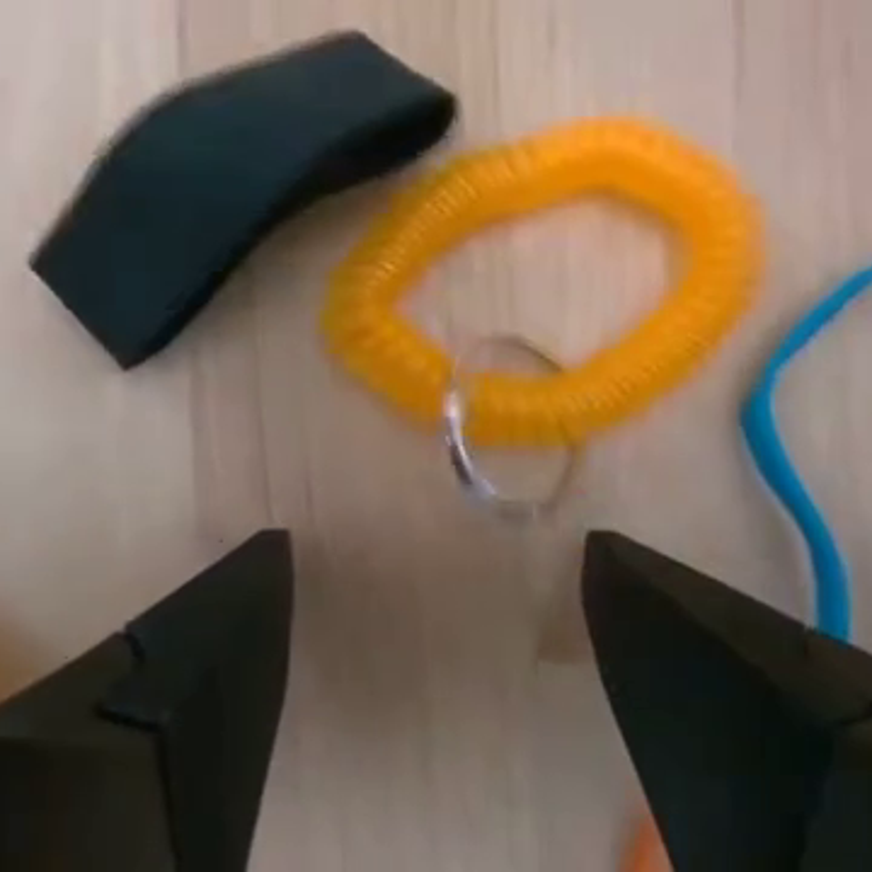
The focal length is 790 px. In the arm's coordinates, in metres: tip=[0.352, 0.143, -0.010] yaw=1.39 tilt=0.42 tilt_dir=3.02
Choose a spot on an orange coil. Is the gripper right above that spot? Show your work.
Orange coil: at (555, 287)
Where the gripper would land: (449, 562)
Offset right in the image ≈ 0.015 m
Offset up in the image ≈ 0.040 m
Image right, in the arm's axes = (cos(yaw), sin(yaw)) = (cos(1.39), sin(1.39)) = (0.180, 0.984)
Image up, in the arm's axes = (-sin(yaw), cos(yaw)) = (-0.984, 0.180)
Move = offset right * image right + offset up * image up = 0.015 * (0.180, 0.984) + 0.040 * (-0.984, 0.180) = (-0.037, 0.022) m
New position = tip + move = (0.352, 0.143) + (-0.037, 0.022) = (0.315, 0.165) m
Length of the move = sqrt((-0.037)^2 + 0.022^2) = 0.043 m
Lined up (within 0.02 m)? 0.043 >= 0.02, so no
